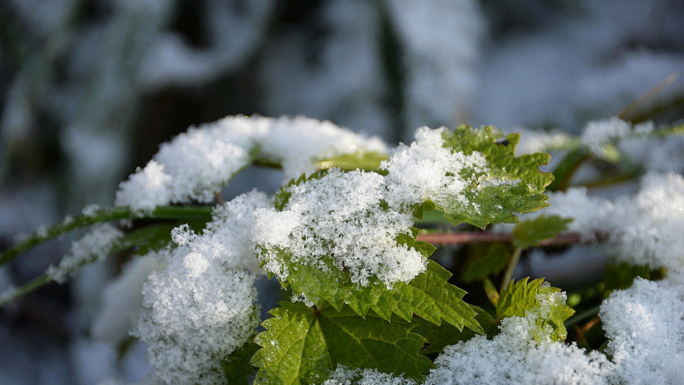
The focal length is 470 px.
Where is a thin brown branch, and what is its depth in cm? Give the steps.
Pixel: (503, 238)
Endpoints: (416, 238), (604, 238)
Size in the image = 604 - 416 = 188 px
Physical size: about 5.0 cm
Depth = focal length * physical size / size in the image = 470 * 5.0 / 188 = 12.5 cm
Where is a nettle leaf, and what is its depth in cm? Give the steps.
Pixel: (381, 297)
Endpoints: (281, 280), (475, 313)
Size in the image = sqrt((475 - 281)^2 + (313 - 280)^2) = 197 px
Physical size: about 3.8 cm
Depth = focal length * physical size / size in the image = 470 * 3.8 / 197 = 9.1 cm
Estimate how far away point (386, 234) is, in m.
0.094
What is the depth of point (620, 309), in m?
0.097
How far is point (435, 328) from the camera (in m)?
0.098
